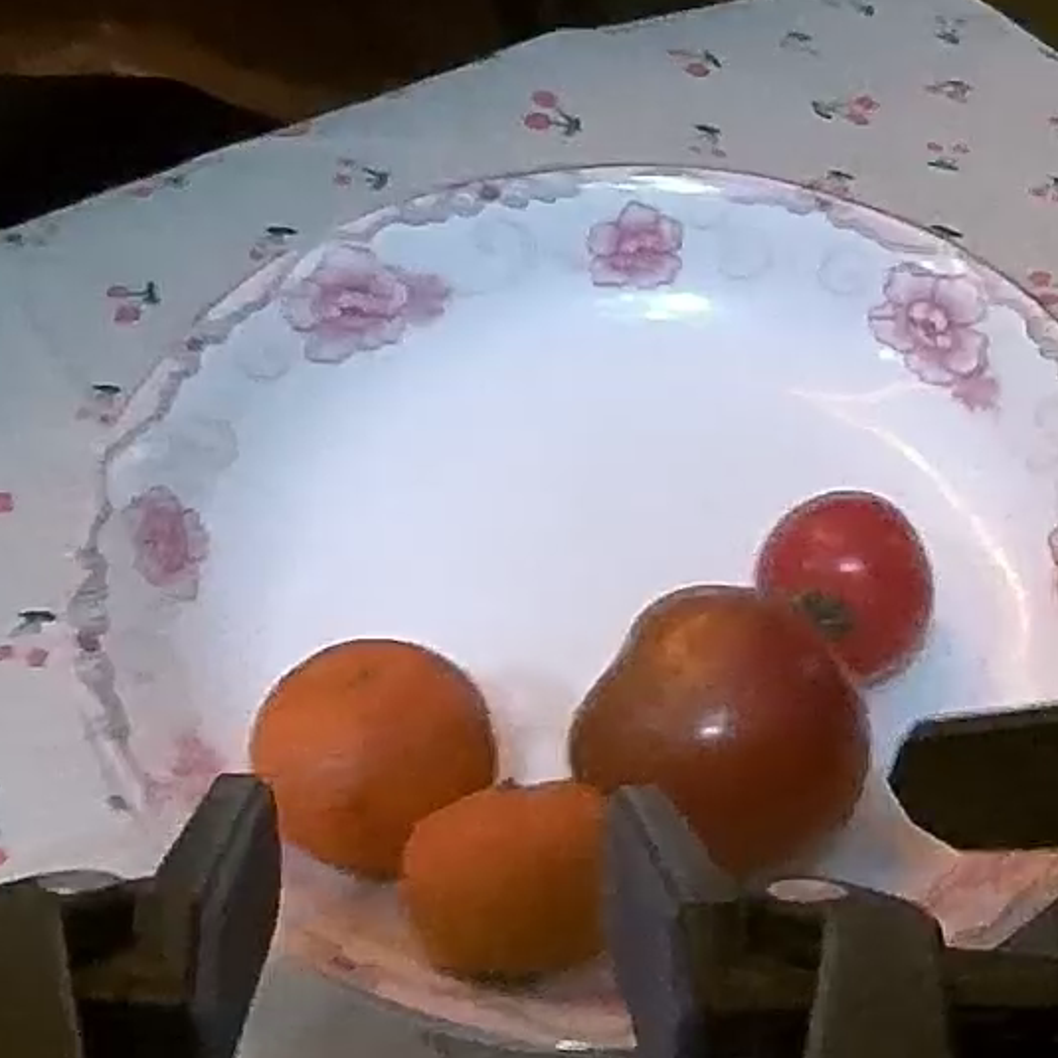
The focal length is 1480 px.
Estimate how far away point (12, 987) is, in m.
0.086
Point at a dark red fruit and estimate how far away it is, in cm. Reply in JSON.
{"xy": [718, 754], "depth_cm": 19.2}
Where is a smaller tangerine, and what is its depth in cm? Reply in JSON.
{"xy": [511, 873], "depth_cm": 18.1}
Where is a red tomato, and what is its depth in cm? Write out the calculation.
Pixel: (847, 580)
Edge pixels: (790, 511), (924, 639)
Size in the image = √((924 − 790)² + (639 − 511)²) = 185 px
True size ≈ 3.0 cm
Distance = focal length × true size ÷ size in the image = 1480 × 3.0 ÷ 185 = 24.0 cm
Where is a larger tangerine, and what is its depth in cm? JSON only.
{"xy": [372, 754], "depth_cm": 20.2}
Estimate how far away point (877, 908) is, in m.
0.098
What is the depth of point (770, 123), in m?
0.354
